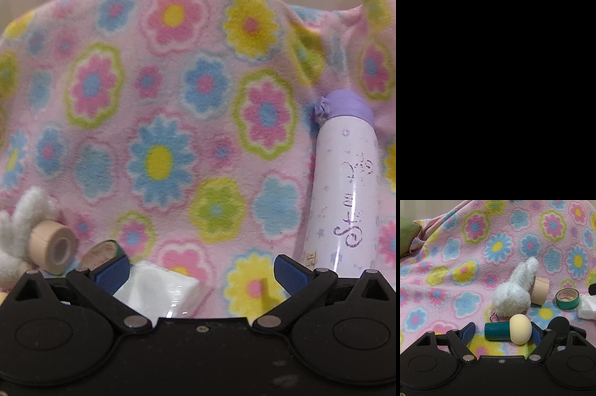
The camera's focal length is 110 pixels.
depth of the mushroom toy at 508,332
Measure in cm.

12.7 centimetres.

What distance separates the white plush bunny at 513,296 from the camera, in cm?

13.9 centimetres.

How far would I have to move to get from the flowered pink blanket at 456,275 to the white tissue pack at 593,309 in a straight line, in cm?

26.7 centimetres.

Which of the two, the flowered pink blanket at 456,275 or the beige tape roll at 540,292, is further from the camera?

The flowered pink blanket.

